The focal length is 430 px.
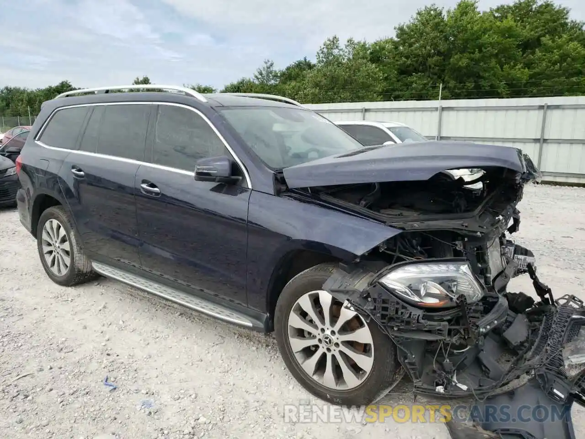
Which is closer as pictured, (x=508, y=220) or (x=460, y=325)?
(x=460, y=325)

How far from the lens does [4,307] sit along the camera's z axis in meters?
4.06

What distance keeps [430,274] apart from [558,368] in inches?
29.5

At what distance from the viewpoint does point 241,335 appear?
3529mm

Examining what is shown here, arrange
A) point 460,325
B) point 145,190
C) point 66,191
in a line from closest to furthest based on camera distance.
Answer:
point 460,325
point 145,190
point 66,191

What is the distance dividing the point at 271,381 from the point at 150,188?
170 cm

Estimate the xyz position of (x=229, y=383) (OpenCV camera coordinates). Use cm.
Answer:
(-42, 110, 292)

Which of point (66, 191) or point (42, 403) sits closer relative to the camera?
point (42, 403)

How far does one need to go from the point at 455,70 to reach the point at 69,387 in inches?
1391

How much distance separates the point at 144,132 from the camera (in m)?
3.61

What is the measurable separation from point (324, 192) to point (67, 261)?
3066 mm

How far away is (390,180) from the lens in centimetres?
238

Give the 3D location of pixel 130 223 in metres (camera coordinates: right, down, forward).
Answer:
(-1.34, 0.04, 3.58)

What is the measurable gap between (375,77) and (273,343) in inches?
1124

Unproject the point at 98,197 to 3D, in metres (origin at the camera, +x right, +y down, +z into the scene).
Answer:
(-1.71, -0.20, 3.82)

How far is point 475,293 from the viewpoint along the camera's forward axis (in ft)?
7.50

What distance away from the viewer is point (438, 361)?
231 cm

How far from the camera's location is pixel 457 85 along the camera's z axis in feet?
105

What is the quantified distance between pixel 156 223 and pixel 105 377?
3.76 feet

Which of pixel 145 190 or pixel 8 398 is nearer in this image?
pixel 8 398

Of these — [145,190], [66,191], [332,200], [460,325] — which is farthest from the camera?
[66,191]

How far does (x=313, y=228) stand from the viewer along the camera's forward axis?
254 cm

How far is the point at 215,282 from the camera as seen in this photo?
309 centimetres
